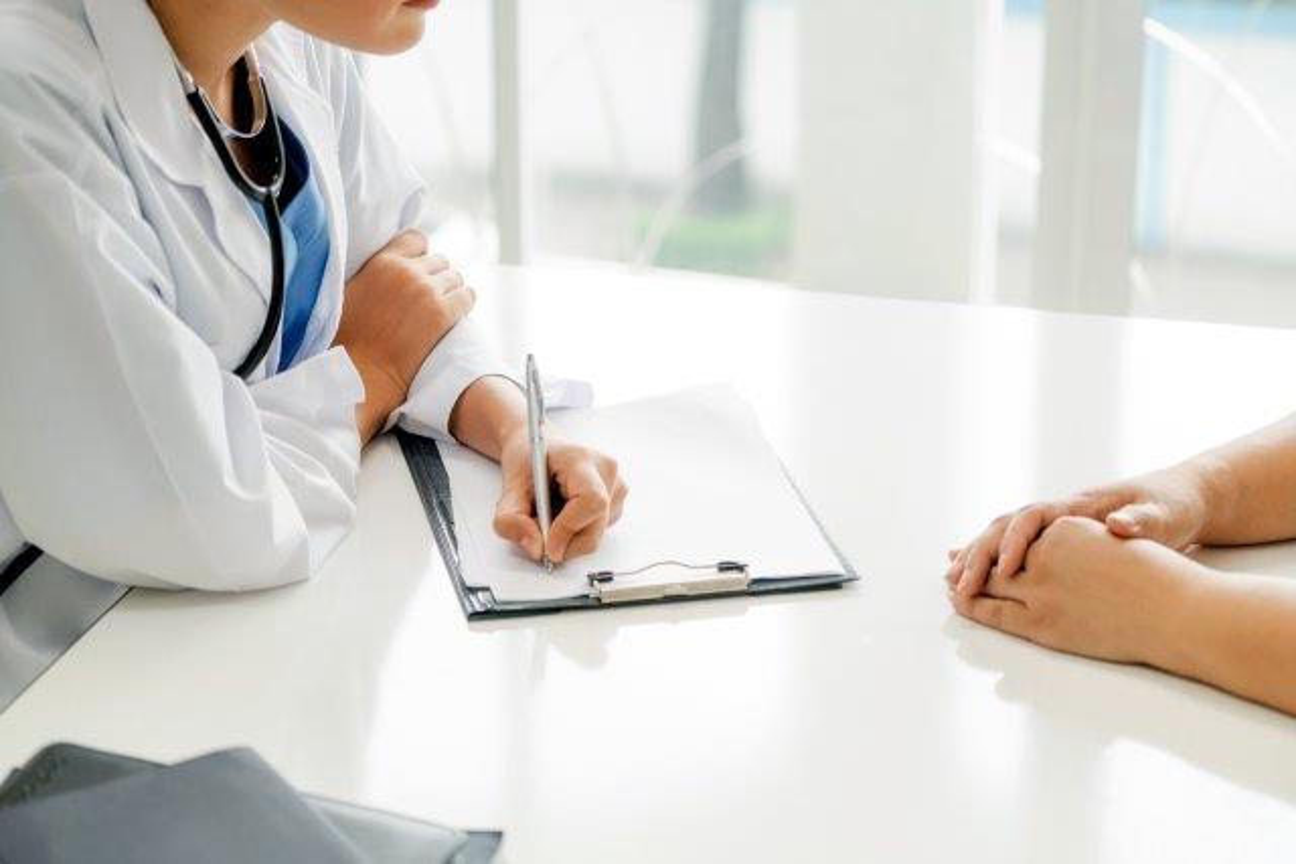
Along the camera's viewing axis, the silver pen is 184 cm out.
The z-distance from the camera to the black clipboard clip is 178 cm.
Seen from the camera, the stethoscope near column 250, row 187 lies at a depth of 187 cm.
